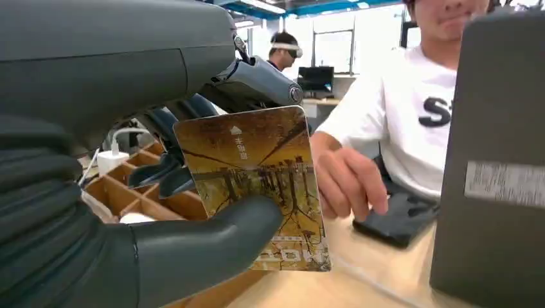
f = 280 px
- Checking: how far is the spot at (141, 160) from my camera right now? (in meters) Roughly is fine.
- 0.36 m
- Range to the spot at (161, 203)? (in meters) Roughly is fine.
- 0.30 m
